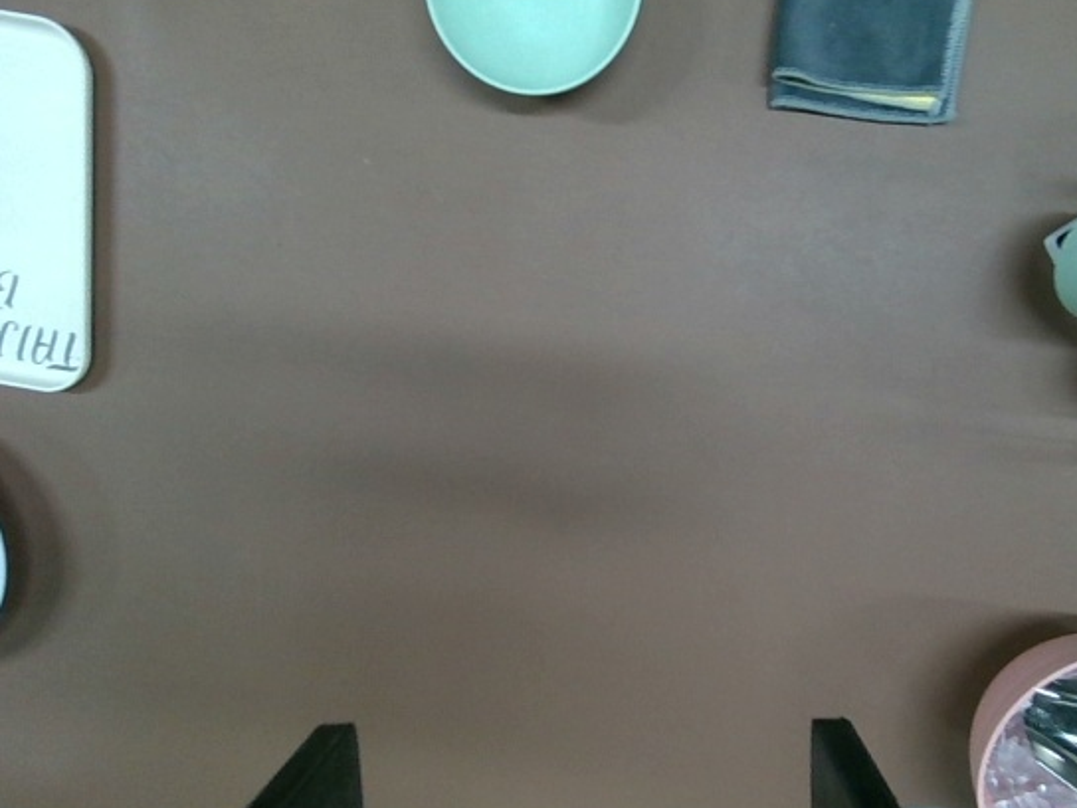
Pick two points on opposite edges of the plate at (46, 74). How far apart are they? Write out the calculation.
True size ≈ 26.6 cm
Edge pixels: (46, 20), (46, 391)
Apparent size = 391 - 20 = 371 px
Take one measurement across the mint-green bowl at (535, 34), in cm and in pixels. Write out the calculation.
True size ≈ 11.9 cm
Edge pixels: (440, 34), (628, 34)
Apparent size = 628 - 440 = 188 px
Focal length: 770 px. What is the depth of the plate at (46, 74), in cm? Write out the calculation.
Distance = focal length · true size / apparent size = 770 · 26.6 / 371 = 55.2 cm
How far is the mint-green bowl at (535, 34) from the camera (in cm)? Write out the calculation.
Distance = focal length · true size / apparent size = 770 · 11.9 / 188 = 48.7 cm
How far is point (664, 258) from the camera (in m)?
0.547
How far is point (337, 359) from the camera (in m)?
0.578
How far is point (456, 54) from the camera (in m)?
0.479
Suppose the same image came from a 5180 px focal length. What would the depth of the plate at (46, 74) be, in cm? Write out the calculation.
Distance = focal length · true size / apparent size = 5180 · 26.6 / 371 = 371.4 cm
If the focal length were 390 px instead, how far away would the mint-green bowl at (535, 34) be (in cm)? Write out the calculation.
Distance = focal length · true size / apparent size = 390 · 11.9 / 188 = 24.7 cm
